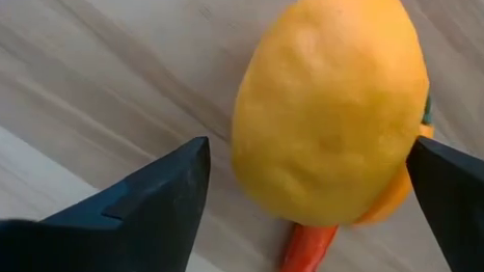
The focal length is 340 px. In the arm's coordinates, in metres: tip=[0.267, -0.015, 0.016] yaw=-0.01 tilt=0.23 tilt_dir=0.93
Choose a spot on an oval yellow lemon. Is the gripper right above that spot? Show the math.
Oval yellow lemon: at (328, 103)
Where the gripper would land: (316, 150)
Gap right in the picture ≈ -0.001 m
Gap up in the picture ≈ 0.020 m
Picture right, in the arm's axes = (cos(yaw), sin(yaw)) = (cos(-0.01), sin(-0.01)) = (1.000, -0.010)
Picture up, in the arm's axes = (-sin(yaw), cos(yaw)) = (0.010, 1.000)
Move = gap right × picture right + gap up × picture up = -0.001 × (1.000, -0.010) + 0.020 × (0.010, 1.000) = (-0.001, 0.020) m
Target = tip + move = (0.267, -0.015) + (-0.001, 0.020) = (0.266, 0.005) m
Length of the move = √((-0.001)² + 0.020²) = 0.02002 m
Lined up (within 0.02 m)? 0.02002 ≥ 0.02, so no
